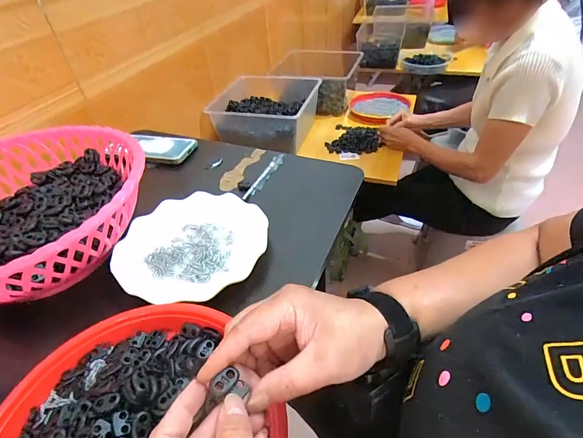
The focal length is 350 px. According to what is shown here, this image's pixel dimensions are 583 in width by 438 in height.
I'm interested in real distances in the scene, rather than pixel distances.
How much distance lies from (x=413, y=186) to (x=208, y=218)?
2.430 feet

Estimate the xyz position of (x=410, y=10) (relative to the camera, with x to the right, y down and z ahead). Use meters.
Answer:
(0.755, -1.316, 2.181)

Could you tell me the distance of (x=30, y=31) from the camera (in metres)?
0.55

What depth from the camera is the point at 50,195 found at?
1.481 feet

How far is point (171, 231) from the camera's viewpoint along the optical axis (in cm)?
47.3

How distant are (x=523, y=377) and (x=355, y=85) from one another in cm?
246.0

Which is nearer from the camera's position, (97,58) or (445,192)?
(97,58)

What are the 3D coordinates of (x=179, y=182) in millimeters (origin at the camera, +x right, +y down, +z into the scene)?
(-206, -66, 633)

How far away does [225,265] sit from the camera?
42.1 cm

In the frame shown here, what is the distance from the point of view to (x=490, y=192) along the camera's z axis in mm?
920

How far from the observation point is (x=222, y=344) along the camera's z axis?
234mm

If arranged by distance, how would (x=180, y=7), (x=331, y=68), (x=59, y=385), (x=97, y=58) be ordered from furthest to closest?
(x=331, y=68), (x=180, y=7), (x=97, y=58), (x=59, y=385)

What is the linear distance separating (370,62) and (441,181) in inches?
32.14

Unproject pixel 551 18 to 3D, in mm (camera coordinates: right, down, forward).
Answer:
(543, -419, 720)

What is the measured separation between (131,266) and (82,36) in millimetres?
489

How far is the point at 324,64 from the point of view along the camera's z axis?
148.9cm

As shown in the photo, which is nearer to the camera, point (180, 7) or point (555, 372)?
point (555, 372)

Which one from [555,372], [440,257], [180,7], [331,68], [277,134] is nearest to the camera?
[555,372]

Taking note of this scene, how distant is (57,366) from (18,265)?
0.10m

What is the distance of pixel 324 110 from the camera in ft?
4.09

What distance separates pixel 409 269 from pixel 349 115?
0.64 m

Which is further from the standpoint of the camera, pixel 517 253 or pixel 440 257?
pixel 440 257

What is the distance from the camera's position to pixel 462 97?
4.990 feet
